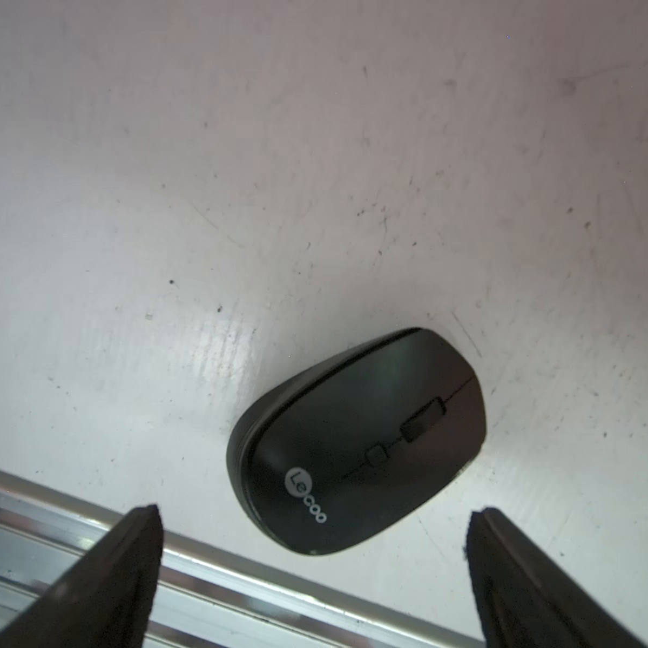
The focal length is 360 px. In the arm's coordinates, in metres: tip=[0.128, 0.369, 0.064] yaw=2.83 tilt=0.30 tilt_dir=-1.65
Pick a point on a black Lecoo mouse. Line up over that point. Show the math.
Black Lecoo mouse: at (360, 444)
Going straight down, the gripper lands at: (332, 459)
Gap right in the image ≈ 0.009 m
Gap up in the image ≈ 0.004 m
Image right, in the arm's axes = (cos(yaw), sin(yaw)) = (cos(2.83), sin(2.83)) = (-0.952, 0.307)
Image up, in the arm's axes = (-sin(yaw), cos(yaw)) = (-0.307, -0.952)
Move = gap right × image right + gap up × image up = 0.009 × (-0.952, 0.307) + 0.004 × (-0.307, -0.952) = (-0.010, -0.001) m
Target = tip + move = (0.128, 0.369) + (-0.010, -0.001) = (0.118, 0.368) m
Length of the move = √((-0.010)² + (-0.001)²) = 0.010 m
Lined up before the move (within 0.02 m)? 0.010 < 0.02, so yes
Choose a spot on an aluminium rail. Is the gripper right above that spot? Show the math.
Aluminium rail: at (213, 567)
Going straight down, the gripper lands at: (332, 459)
Gap right in the image ≈ -0.055 m
Gap up in the image ≈ -0.065 m
Image right, in the arm's axes = (cos(yaw), sin(yaw)) = (cos(2.83), sin(2.83)) = (-0.952, 0.307)
Image up, in the arm's axes = (-sin(yaw), cos(yaw)) = (-0.307, -0.952)
Move = gap right × image right + gap up × image up = -0.055 × (-0.952, 0.307) + (-0.065) × (-0.307, -0.952) = (0.072, 0.045) m
Target = tip + move = (0.128, 0.369) + (0.072, 0.045) = (0.200, 0.414) m
Length of the move = √(0.072² + 0.045²) = 0.085 m
Lined up (within 0.02 m)? 0.085 ≥ 0.02, so no
